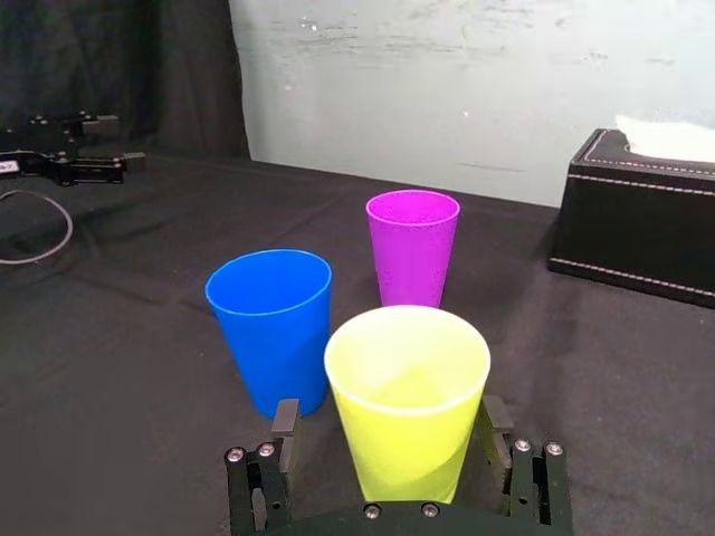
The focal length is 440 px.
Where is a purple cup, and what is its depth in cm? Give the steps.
Pixel: (412, 247)
Edges: (373, 248), (451, 248)
Span in pixels = 451 − 373 = 78 px
Physical span ≈ 5.3 cm
Distance = focal length × physical span / span in pixels = 440 × 5.3 / 78 = 29.9 cm
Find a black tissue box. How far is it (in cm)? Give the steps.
Pixel: (642, 223)
Edges: (629, 288), (660, 157)
Span in pixels = √((660 − 629)² + (288 − 157)²) = 135 px
Physical span ≈ 10.0 cm
Distance = focal length × physical span / span in pixels = 440 × 10.0 / 135 = 32.6 cm
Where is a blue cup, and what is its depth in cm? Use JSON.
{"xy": [270, 324], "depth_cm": 20.1}
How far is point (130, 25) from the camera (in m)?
0.79
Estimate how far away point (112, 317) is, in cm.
34.1
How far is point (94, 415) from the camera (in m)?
0.26
